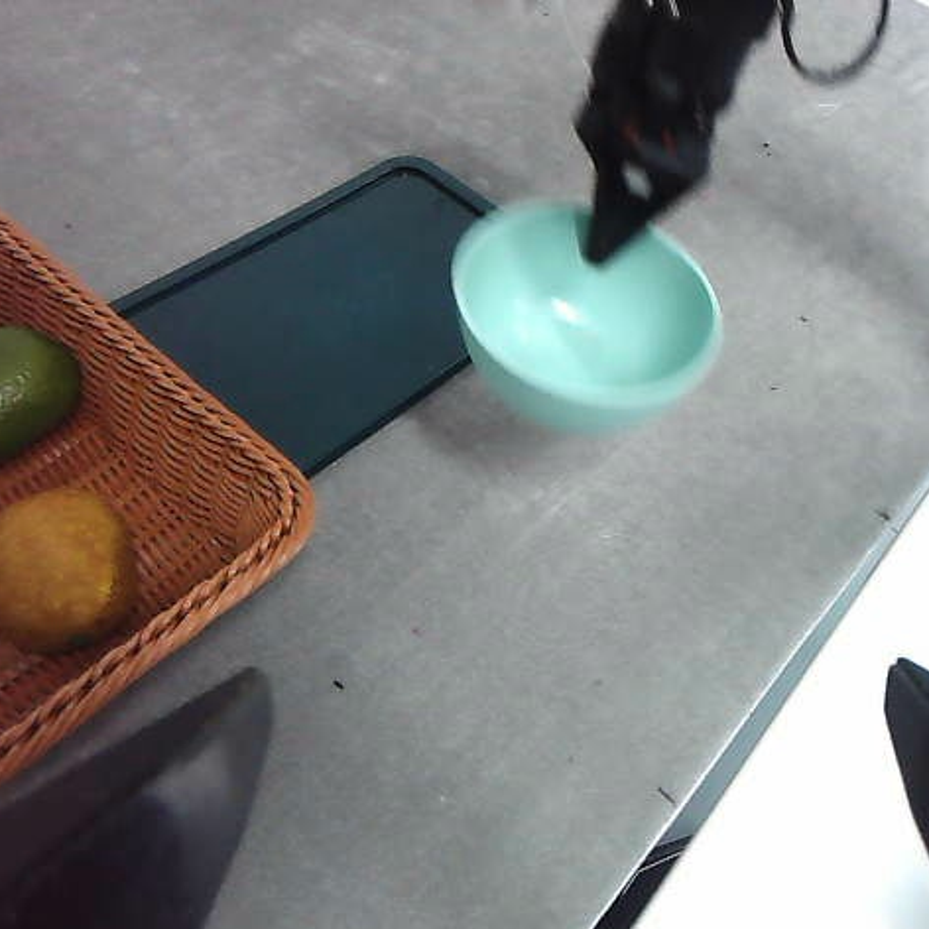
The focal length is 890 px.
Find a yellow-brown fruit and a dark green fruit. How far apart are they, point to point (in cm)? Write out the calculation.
Yellow-brown fruit: pixel (61, 567), depth ≈ 36.6 cm
Dark green fruit: pixel (0, 394), depth ≈ 40.9 cm
Offset across the image ≈ 9.1 cm
Depth offset = 40.9 - 36.6 = 4.3 cm
Distance = √(offset across the image² + depth offset²) = √(9.1² + 4.3²) = 10.1 cm
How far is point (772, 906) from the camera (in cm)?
39.2
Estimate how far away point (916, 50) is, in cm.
87.5
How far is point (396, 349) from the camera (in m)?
0.53
